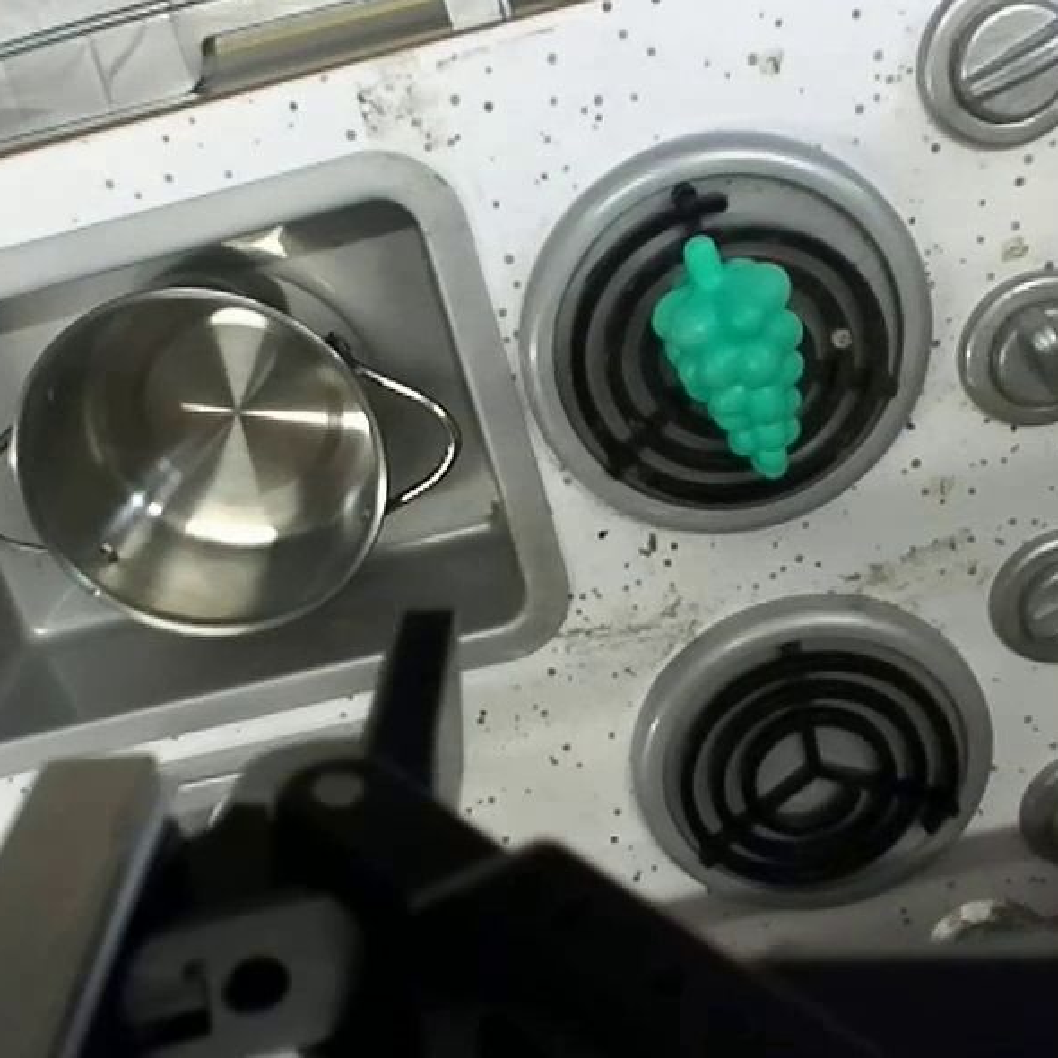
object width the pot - 12.9cm
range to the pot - 48.9cm
